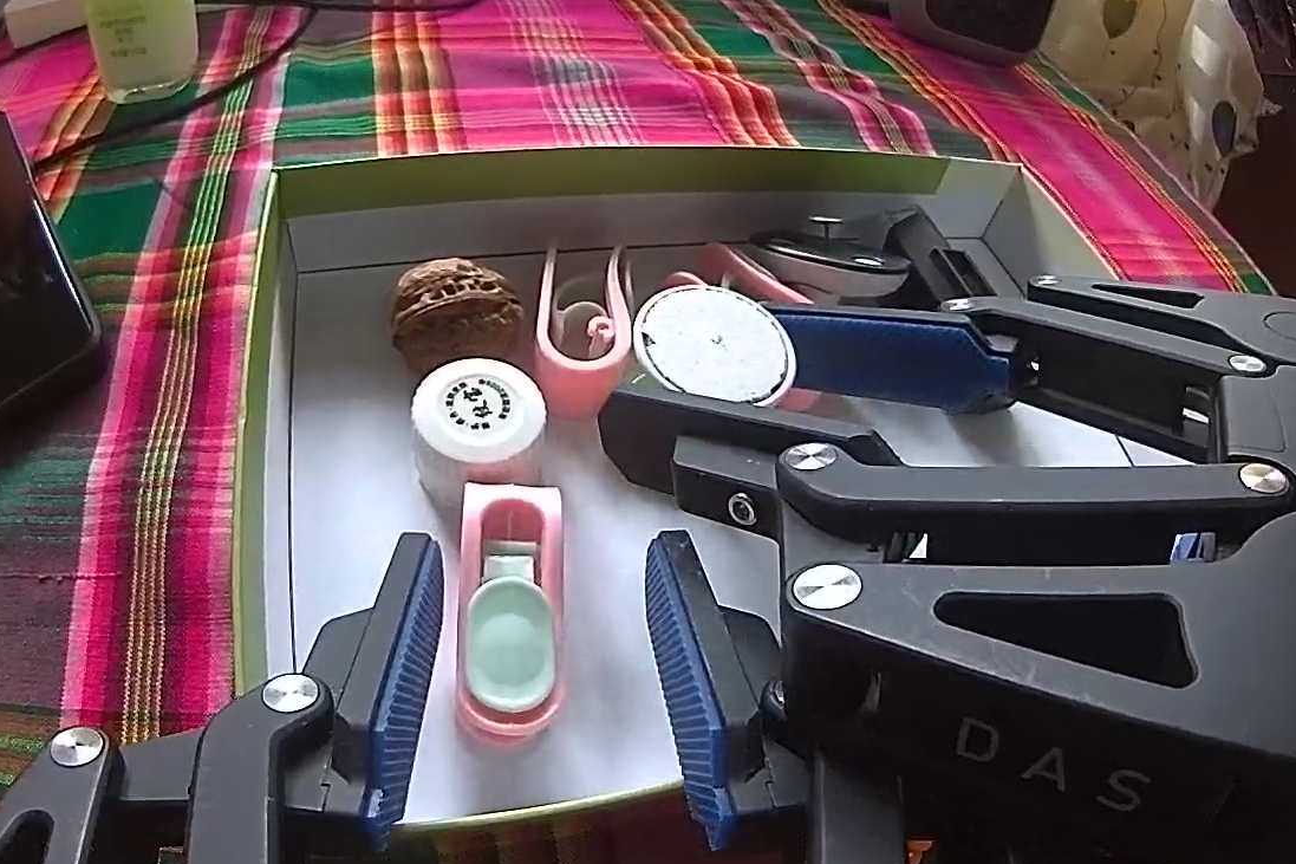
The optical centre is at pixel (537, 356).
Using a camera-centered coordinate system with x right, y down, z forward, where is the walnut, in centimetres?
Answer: [-1.9, -1.2, 15.6]
